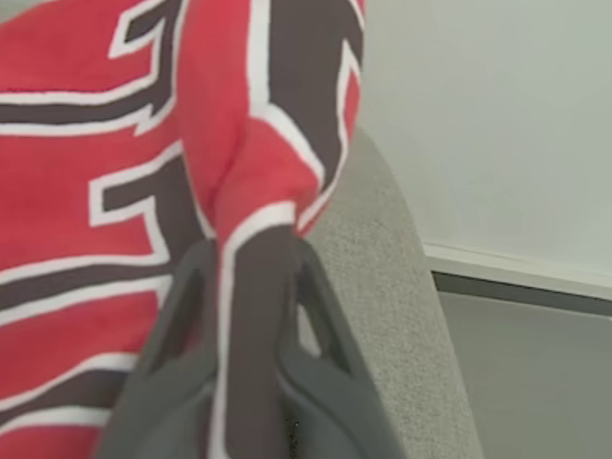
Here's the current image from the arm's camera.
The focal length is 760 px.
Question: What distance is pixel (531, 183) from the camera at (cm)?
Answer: 60.7 cm

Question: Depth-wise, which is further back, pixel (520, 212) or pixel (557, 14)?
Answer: pixel (520, 212)

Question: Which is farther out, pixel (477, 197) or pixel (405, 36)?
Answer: pixel (477, 197)

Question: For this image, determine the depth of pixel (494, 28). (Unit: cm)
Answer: 48.1 cm

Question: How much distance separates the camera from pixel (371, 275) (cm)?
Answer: 30.4 cm

